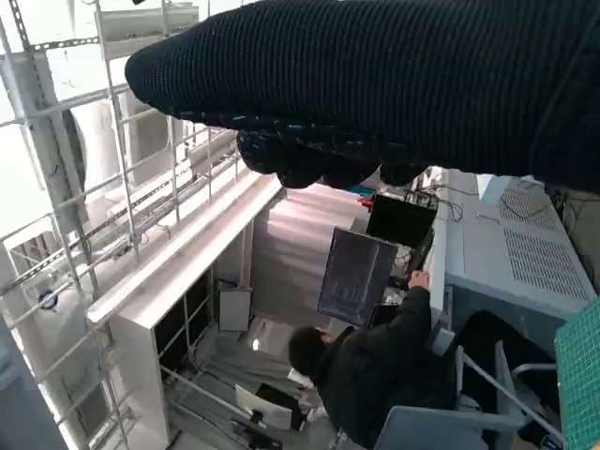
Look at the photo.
How far is the person at pixel (375, 370) from me, looking through this camera?
Measured from the camera, the person at pixel (375, 370) is 122.4 centimeters away.
What is the distance between the camera and the spot at pixel (343, 65)?
The spot at pixel (343, 65) is at a depth of 6.1 centimeters.
Give me the range from the camera to the spot at pixel (557, 114).
From the lens, the spot at pixel (557, 114) is about 5.1 centimeters away.
If I drew a straight line from the person at pixel (375, 370) to the spot at pixel (300, 71), how long would it be?
Straight-line distance, the person at pixel (375, 370) to the spot at pixel (300, 71): 128.9 centimeters.
Camera-to-spot at pixel (236, 49) range?
Seen from the camera, the spot at pixel (236, 49) lies at a depth of 6.8 centimeters.
Give the depth of the spot at pixel (364, 356) relative to the camera.
Along the camera's viewing axis, the spot at pixel (364, 356) is 124.6 centimeters out.
